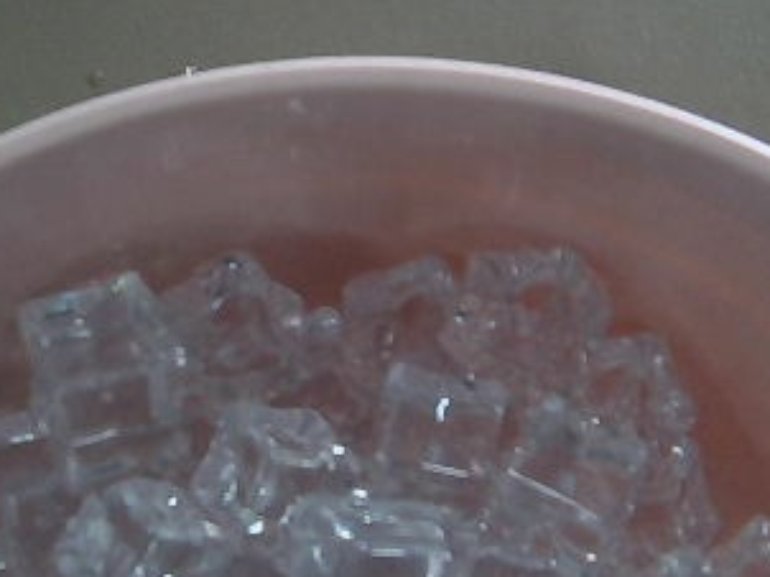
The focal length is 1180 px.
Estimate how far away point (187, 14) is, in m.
0.230
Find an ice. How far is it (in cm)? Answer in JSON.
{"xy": [439, 425], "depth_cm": 18.6}
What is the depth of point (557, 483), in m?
0.185
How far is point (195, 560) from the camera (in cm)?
18.6
